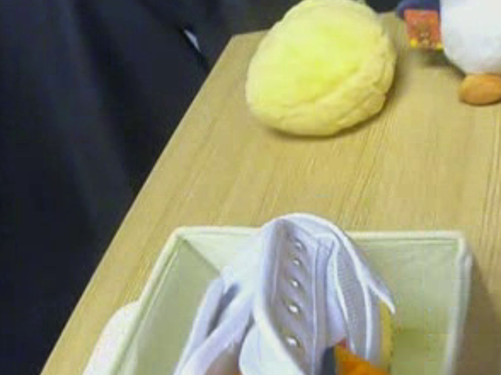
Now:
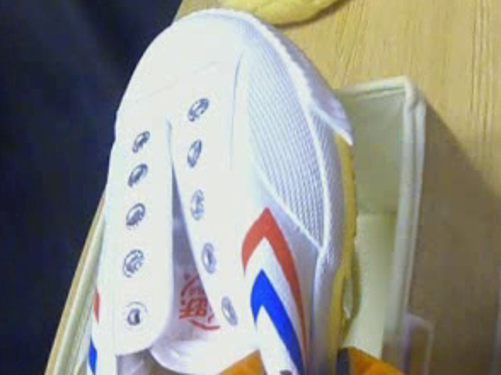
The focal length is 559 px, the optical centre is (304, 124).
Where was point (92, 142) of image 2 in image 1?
[82, 209]
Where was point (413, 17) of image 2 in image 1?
[432, 151]
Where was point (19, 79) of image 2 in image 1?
[18, 129]
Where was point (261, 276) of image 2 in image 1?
out of view
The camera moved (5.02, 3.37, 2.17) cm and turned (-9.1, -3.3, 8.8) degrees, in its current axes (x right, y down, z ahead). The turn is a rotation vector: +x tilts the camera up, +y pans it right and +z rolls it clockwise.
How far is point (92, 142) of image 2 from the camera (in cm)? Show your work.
Match in image 1: (82, 209)
Lens distortion: too large to triangulate
Depth by eye ≈ 103.8 cm
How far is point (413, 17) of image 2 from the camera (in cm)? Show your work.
Match in image 1: (432, 151)
Lens distortion: too large to triangulate
Depth by eye ≈ 50.4 cm
